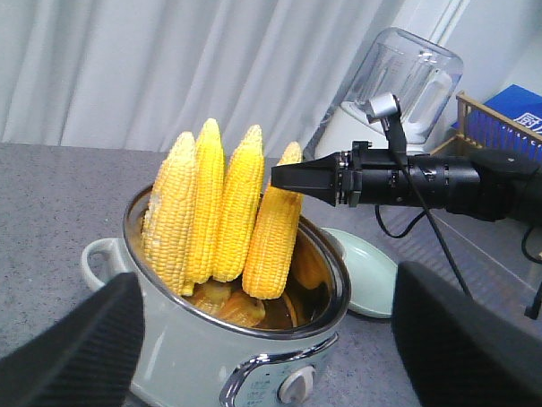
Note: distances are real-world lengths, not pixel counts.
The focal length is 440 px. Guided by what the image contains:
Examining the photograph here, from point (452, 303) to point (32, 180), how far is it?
65.2 centimetres

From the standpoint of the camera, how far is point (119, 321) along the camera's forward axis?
0.100m

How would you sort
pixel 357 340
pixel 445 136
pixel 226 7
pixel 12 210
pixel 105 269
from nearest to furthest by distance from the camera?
1. pixel 105 269
2. pixel 12 210
3. pixel 357 340
4. pixel 226 7
5. pixel 445 136

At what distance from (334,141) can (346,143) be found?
0.107ft

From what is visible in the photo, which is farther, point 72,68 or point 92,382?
point 72,68

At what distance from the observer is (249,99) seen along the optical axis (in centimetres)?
89.0

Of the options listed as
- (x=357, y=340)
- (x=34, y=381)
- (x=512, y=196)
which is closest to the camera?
(x=34, y=381)

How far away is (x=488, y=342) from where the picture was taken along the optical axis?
81 mm

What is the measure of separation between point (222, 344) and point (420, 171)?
0.860 feet

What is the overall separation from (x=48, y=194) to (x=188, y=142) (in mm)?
291

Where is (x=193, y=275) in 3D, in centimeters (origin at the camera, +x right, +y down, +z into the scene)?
(-8.0, 7.4, 45.9)

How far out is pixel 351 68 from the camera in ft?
3.233

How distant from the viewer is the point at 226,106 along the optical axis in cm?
88.0

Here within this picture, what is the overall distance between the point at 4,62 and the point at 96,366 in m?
0.657

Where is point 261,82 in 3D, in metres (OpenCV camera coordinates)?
(-0.020, -0.244, 0.884)

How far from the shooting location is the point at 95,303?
9.5 cm

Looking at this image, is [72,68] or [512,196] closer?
[512,196]

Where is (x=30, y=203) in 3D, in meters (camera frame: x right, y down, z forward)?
(-0.317, -0.001, 0.587)

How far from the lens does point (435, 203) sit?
0.469 metres

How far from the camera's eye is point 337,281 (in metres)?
0.469

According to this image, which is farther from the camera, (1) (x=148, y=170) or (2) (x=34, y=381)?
(1) (x=148, y=170)

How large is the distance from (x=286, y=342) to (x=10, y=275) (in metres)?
0.314

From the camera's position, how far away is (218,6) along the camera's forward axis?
0.714 m
